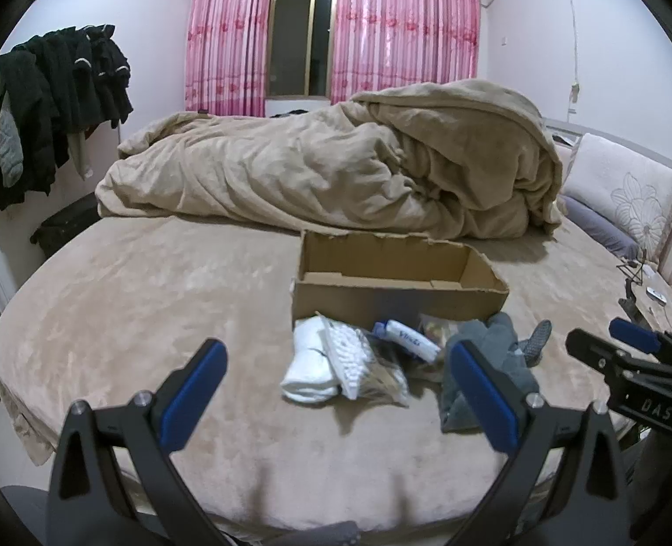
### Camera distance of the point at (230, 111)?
Roughly 224.8 cm.

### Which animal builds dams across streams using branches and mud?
Beavers build dams across streams using branches and mud.

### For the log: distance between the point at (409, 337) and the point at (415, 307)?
Close to 6.4 cm.

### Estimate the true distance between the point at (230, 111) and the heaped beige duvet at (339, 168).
Roughly 256.2 cm.

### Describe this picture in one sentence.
Robot grippers with blue pads reach over a beige bed that holds an open cardboard box, a few small items in front of it and a heaped duvet behind it, with pink curtains and hanging dark clothes in the background.

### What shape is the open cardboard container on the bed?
It is rectangular.

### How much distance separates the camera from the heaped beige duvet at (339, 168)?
I'd estimate 44.9 cm.

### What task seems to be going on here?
Probably packing small items into a box

